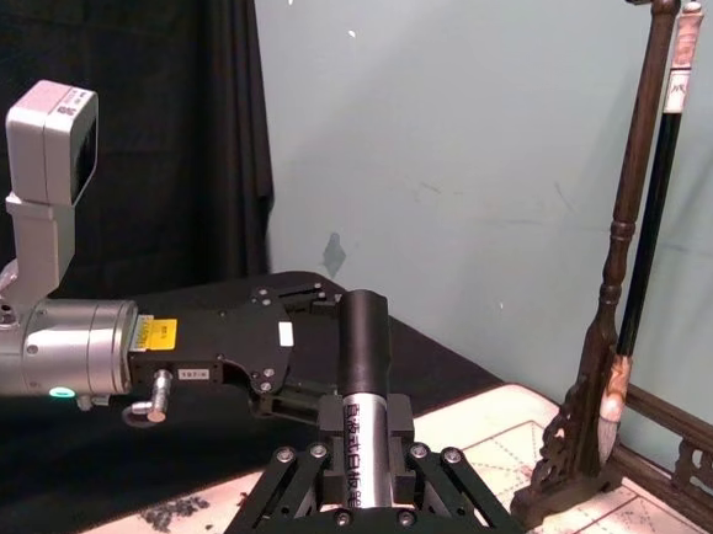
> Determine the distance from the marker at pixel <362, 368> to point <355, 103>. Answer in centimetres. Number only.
54.9
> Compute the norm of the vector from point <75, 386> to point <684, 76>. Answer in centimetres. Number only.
36.0
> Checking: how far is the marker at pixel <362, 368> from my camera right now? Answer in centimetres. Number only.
16.4
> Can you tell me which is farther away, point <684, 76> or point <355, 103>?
point <355, 103>
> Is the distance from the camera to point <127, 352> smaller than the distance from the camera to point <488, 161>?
yes
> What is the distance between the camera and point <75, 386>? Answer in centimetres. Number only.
26.6
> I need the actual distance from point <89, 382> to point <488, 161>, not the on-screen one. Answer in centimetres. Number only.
40.6
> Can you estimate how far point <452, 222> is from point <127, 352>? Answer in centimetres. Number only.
37.7
